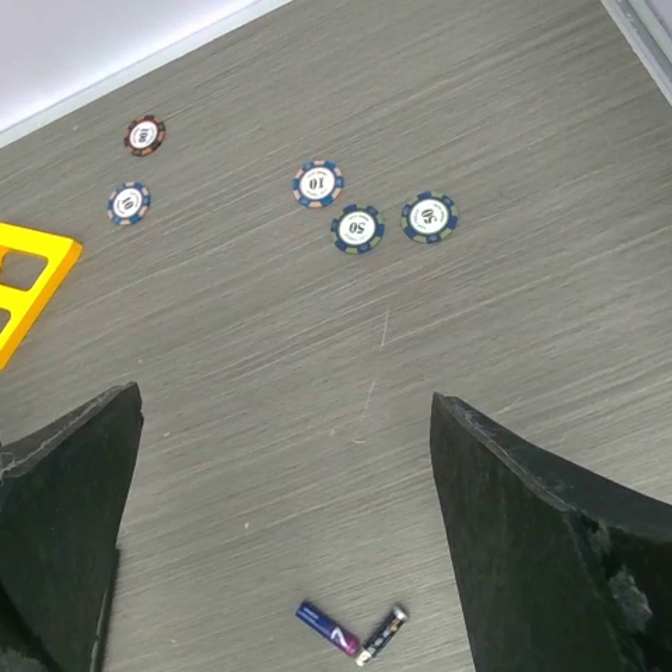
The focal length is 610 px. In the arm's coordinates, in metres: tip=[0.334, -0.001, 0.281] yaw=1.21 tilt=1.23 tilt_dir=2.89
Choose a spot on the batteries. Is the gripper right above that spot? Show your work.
Batteries: pixel (328, 629)
Where the gripper would land: (417, 492)
Gap right in the image ≈ -0.059 m
Gap up in the image ≈ -0.083 m
Image right, in the arm's axes = (cos(yaw), sin(yaw)) = (cos(1.21), sin(1.21)) = (0.353, 0.936)
Image up, in the arm's axes = (-sin(yaw), cos(yaw)) = (-0.936, 0.353)
Move = gap right × image right + gap up × image up = -0.059 × (0.353, 0.936) + (-0.083) × (-0.936, 0.353) = (0.057, -0.085) m
New position = tip + move = (0.334, -0.001) + (0.057, -0.085) = (0.391, -0.086) m
Length of the move = √(0.057² + (-0.085)²) = 0.102 m
Lined up (within 0.02 m)? 0.102 ≥ 0.02, so no
